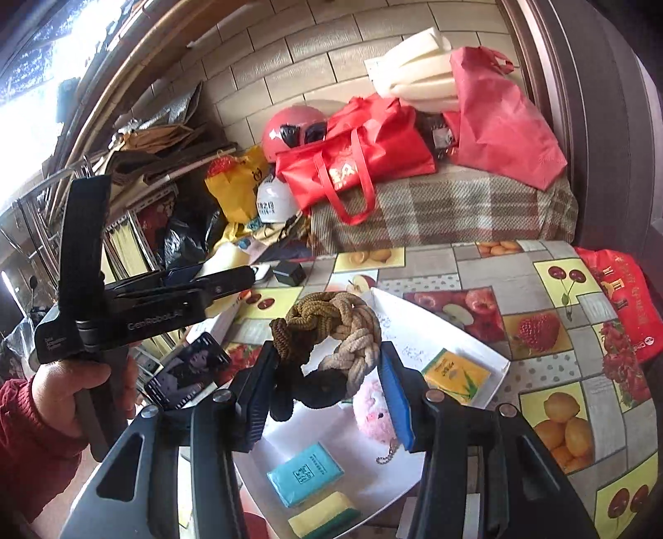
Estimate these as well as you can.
(1) How far into the scene is the yellow tissue pack at (x=456, y=375), counting from the camera?
Solution: The yellow tissue pack at (x=456, y=375) lies at roughly 24.6 cm from the camera.
(2) Distance from the pink plush toy at (x=373, y=409) to the yellow tissue pack at (x=456, y=375)?
Solution: A string stretched from the yellow tissue pack at (x=456, y=375) to the pink plush toy at (x=373, y=409) would measure 10.0 cm.
(3) how far away is point (x=157, y=457) from the camera in this shot
Solution: Point (x=157, y=457) appears at a camera distance of 4.4 cm.
(4) Find the real distance, not the image one, between point (x=300, y=255) and the teal tissue pack at (x=305, y=475).
Solution: The vector from point (x=300, y=255) to the teal tissue pack at (x=305, y=475) has a length of 65.9 cm.
